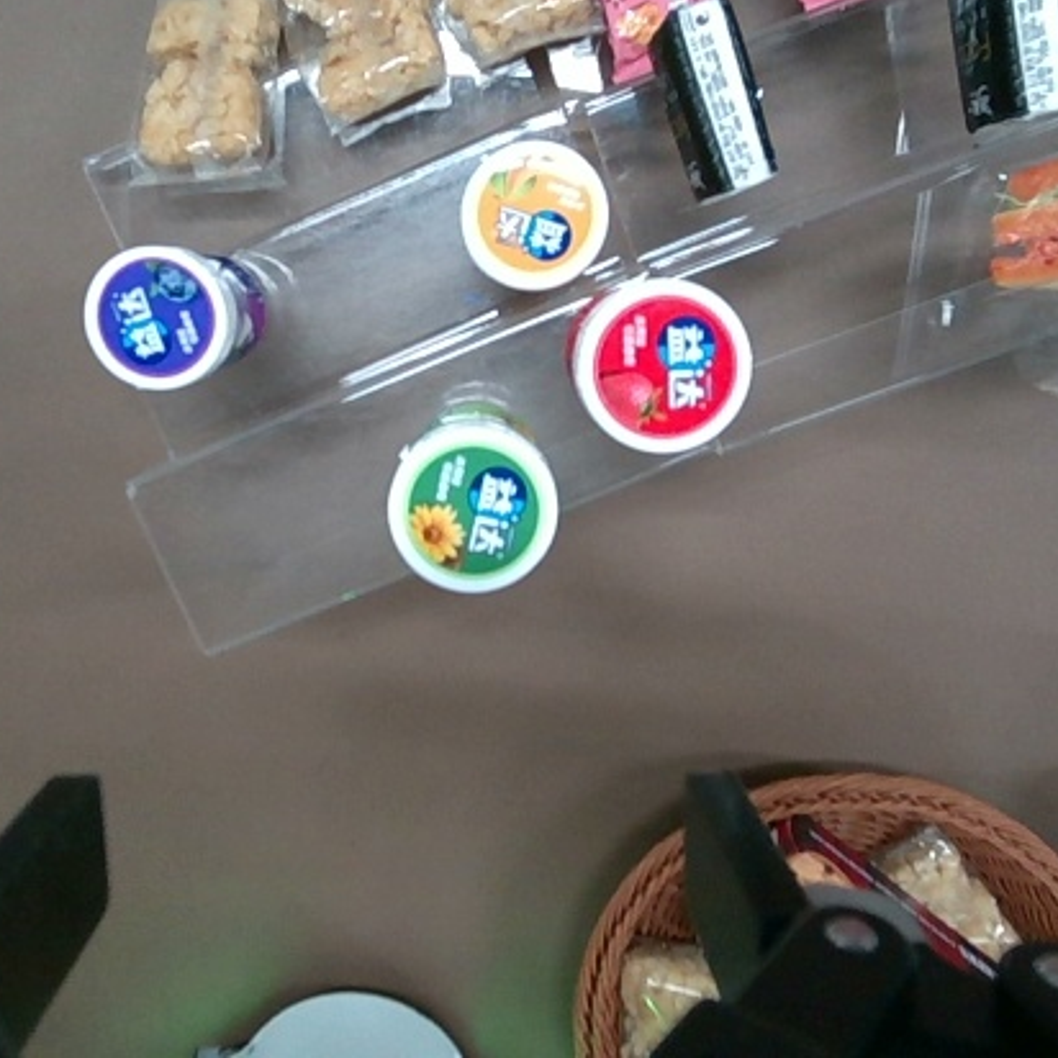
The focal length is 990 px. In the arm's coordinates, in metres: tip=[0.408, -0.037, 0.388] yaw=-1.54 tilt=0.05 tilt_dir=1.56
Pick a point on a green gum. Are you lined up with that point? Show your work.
Green gum: pixel (473, 509)
Going straight down, the gripper lands at: (463, 543)
Gap right in the picture ≈ 0.003 m
Gap up in the picture ≈ 0.012 m
Picture right, in the arm's axes = (cos(yaw), sin(yaw)) = (cos(-1.54), sin(-1.54)) = (0.031, -1.000)
Picture up, in the arm's axes = (-sin(yaw), cos(yaw)) = (1.000, 0.031)
Move = gap right · picture right + gap up · picture up = 0.003 · (0.031, -1.000) + 0.012 · (1.000, 0.031) = (0.012, -0.003) m
New position = tip + move = (0.408, -0.037) + (0.012, -0.003) = (0.420, -0.040) m
Distance to move = √(0.012² + (-0.003)²) = 0.012 m
Lined up (within 0.02 m)? 0.012 < 0.02, so yes
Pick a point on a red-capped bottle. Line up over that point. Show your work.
Red-capped bottle: pixel (661, 365)
Going straight down, the gripper lands at: (463, 543)
Gap right in the picture ≈ 0.063 m
Gap up in the picture ≈ 0.056 m
Picture right, in the arm's axes = (cos(yaw), sin(yaw)) = (cos(-1.54), sin(-1.54)) = (0.031, -1.000)
Picture up, in the arm's axes = (-sin(yaw), cos(yaw)) = (1.000, 0.031)
Move = gap right · picture right + gap up · picture up = 0.063 · (0.031, -1.000) + 0.056 · (1.000, 0.031) = (0.058, -0.061) m
New position = tip + move = (0.408, -0.037) + (0.058, -0.061) = (0.466, -0.098) m
Distance to move = √(0.058² + (-0.061)²) = 0.084 m
Lined up before the move (within 0.02 m)? 0.084 ≥ 0.02, so no
